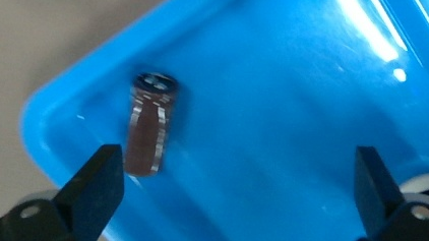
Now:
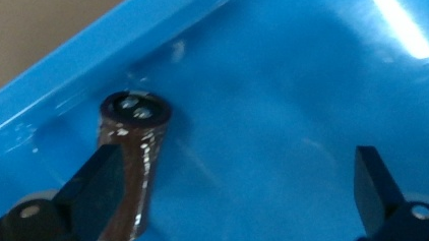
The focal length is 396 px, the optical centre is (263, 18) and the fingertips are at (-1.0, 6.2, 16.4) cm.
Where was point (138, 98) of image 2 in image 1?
[156, 77]
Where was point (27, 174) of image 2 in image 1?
[77, 134]
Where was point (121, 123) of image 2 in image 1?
[146, 91]
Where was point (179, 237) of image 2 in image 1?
[186, 178]
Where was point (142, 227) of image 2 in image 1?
[160, 163]
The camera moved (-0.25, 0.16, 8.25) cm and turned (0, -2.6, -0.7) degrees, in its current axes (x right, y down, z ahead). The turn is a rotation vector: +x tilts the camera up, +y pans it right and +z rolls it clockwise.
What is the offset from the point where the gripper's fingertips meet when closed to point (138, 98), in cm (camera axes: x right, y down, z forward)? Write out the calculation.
In image 1: (156, 77)
Lens distortion: small
Corrected for the turn = (156, 77) rotated by (0, 2.6, 0.7) degrees = (174, 75)
Shift in x = 174 - 138 = 36 px
Pixels from centre = 174 - 263 = -89 px
Depth = (focal length × move right - pixels from centre × move ahead) / shift = (396 × (-0.25) - (-89) × 8.25) / 36 = (-99 - (-734.25)) / 36 = 635.25 / 36 = 17.6 cm
Right of the camera = (x - centre x) × depth / focal length = (138 - 263) × 17.6 / 396 = -5.6 cm
Down from the camera = (y - centre y) × depth / focal length = (98 - 18) × 17.6 / 396 = 3.6 cm
Offset = (right, down, depth) - fingertips = (-5.6, 3.6, 17.6) - (-1.0, 6.2, 16.4) = (-4.6, -2.6, 1.2) cm
Between the fingers? no
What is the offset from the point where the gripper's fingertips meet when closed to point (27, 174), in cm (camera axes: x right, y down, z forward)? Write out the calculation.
In image 1: (77, 134)
Lens distortion: small
Corrected for the turn = (77, 134) rotated by (0, 2.6, 0.7) degrees = (97, 130)
Shift in x = 97 - 27 = 70 px
Pixels from centre = 97 - 263 = -166 px
Depth = (focal length × move right - pixels from centre × move ahead) / shift = (396 × (-0.25) - (-166) × 8.25) / 70 = (-99 - (-1369.5)) / 70 = 1270.5 / 70 = 18.1 cm
Right of the camera = (x - centre x) × depth / focal length = (27 - 263) × 18.1 / 396 = -10.8 cm
Down from the camera = (y - centre y) × depth / focal length = (174 - 18) × 18.1 / 396 = 7.1 cm
Offset = (right, down, depth) - fingertips = (-10.8, 7.1, 18.1) - (-1.0, 6.2, 16.4) = (-9.8, 0.9, 1.7) cm
Between the fingers? no
